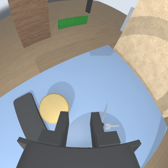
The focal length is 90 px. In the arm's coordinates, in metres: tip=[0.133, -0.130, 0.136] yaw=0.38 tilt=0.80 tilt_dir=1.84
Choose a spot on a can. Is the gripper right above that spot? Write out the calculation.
Can: pixel (52, 107)
Where the gripper would land if it went straight down: (73, 119)
Error right in the picture ≈ -0.057 m
Error up in the picture ≈ 0.028 m
Picture right, in the arm's axes = (cos(yaw), sin(yaw)) = (cos(0.38), sin(0.38)) = (0.929, 0.371)
Picture up, in the arm's axes = (-sin(yaw), cos(yaw)) = (-0.371, 0.929)
Move = error right * picture right + error up * picture up = -0.057 * (0.929, 0.371) + 0.028 * (-0.371, 0.929) = (-0.063, 0.005) m
Target = tip + move = (0.133, -0.130) + (-0.063, 0.005) = (0.070, -0.125) m
Distance to move = sqrt((-0.063)^2 + 0.005^2) = 0.063 m
Lined up (within 0.02 m)? 0.063 >= 0.02, so no
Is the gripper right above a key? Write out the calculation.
Key: pixel (109, 126)
Where the gripper would land if it went straight down: (73, 119)
Error right in the picture ≈ 0.112 m
Error up in the picture ≈ -0.022 m
Picture right, in the arm's axes = (cos(yaw), sin(yaw)) = (cos(0.38), sin(0.38)) = (0.929, 0.371)
Picture up, in the arm's axes = (-sin(yaw), cos(yaw)) = (-0.371, 0.929)
Move = error right * picture right + error up * picture up = 0.112 * (0.929, 0.371) + (-0.022) * (-0.371, 0.929) = (0.112, 0.021) m
Target = tip + move = (0.133, -0.130) + (0.112, 0.021) = (0.245, -0.109) m
Distance to move = sqrt(0.112^2 + 0.021^2) = 0.114 m
Lined up (within 0.02 m)? 0.114 >= 0.02, so no
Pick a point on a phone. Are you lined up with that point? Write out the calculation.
Phone: pixel (29, 116)
Where the gripper would land if it went straight down: (73, 119)
Error right in the picture ≈ -0.135 m
Error up in the picture ≈ -0.006 m (measured parallel to the ground, though from here the point appears above the landing spot)
Picture right, in the arm's axes = (cos(yaw), sin(yaw)) = (cos(0.38), sin(0.38)) = (0.929, 0.371)
Picture up, in the arm's axes = (-sin(yaw), cos(yaw)) = (-0.371, 0.929)
Move = error right * picture right + error up * picture up = -0.135 * (0.929, 0.371) + (-0.006) * (-0.371, 0.929) = (-0.123, -0.056) m
Target = tip + move = (0.133, -0.130) + (-0.123, -0.056) = (0.010, -0.186) m
Distance to move = sqrt((-0.123)^2 + (-0.056)^2) = 0.135 m
Lined up (within 0.02 m)? 0.135 >= 0.02, so no
